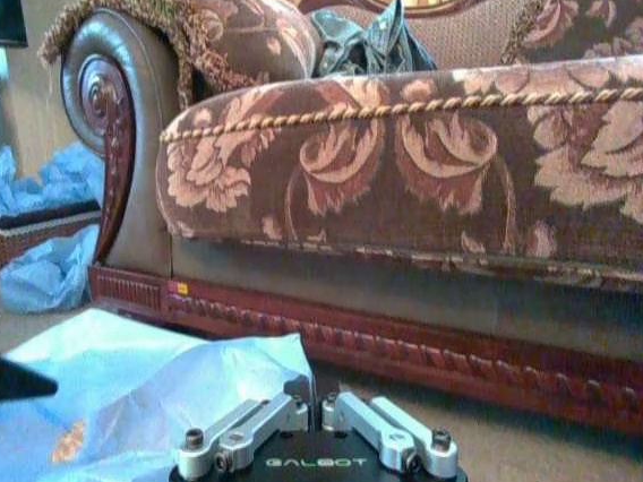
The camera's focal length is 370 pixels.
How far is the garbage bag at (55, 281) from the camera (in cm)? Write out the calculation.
Real span ≈ 21.2 cm
Opposite edges: (42, 243), (65, 309)
Apparent span = √((65 - 42)² + (309 - 243)²) = 70 px
Depth = focal length × real span / apparent span = 370 × 21.2 / 70 = 112.1 cm
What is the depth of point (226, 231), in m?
0.677
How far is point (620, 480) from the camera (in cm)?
58.5
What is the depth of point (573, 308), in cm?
55.4
